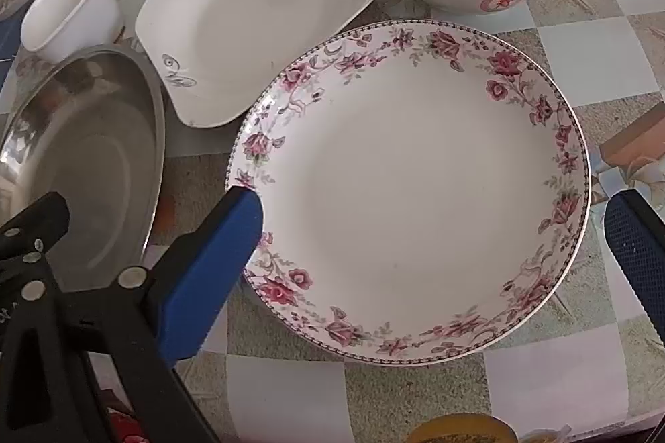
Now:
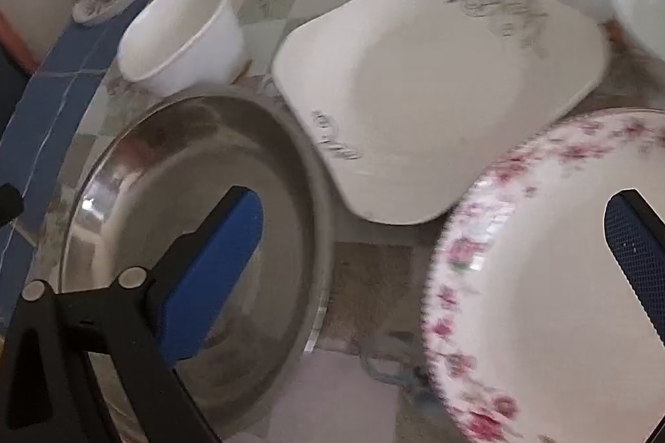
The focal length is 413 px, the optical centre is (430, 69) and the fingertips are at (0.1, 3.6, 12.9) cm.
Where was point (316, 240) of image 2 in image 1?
[157, 152]
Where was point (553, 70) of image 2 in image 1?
[344, 0]
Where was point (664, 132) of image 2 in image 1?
[431, 39]
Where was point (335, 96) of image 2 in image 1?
[181, 43]
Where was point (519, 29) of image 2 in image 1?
out of view
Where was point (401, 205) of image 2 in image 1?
[217, 114]
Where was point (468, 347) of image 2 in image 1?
[267, 226]
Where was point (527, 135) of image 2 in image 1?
[309, 49]
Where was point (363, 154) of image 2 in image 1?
[198, 82]
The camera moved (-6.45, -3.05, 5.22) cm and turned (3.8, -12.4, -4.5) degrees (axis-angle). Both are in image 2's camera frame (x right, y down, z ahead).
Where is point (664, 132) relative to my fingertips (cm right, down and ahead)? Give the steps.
Match in image 1: (431, 39)
Lens distortion: too large to triangulate
Estimated depth: about 18.1 cm
Right of the camera: about 11.7 cm
Down from the camera: about 3.2 cm
Offset = (right, down, depth) - fingertips = (11.7, 3.2, 18.1) - (0.1, 3.6, 12.9) = (11.6, -0.4, 5.2) cm
Would the fingertips close on that exact spot? no
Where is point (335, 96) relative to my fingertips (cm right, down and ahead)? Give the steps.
Match in image 1: (181, 43)
Lens distortion: too large to triangulate
Estimated depth: about 25.7 cm
Right of the camera = (x - centre x) * depth / focal length = (335 - 430) * 25.7 / 413 = -5.9 cm
Down from the camera = (y - centre y) * depth / focal length = (96 - 69) * 25.7 / 413 = 1.7 cm
Offset = (right, down, depth) - fingertips = (-5.9, 1.7, 25.7) - (0.1, 3.6, 12.9) = (-6.0, -1.9, 12.8) cm
Would the fingertips close on that exact spot? no
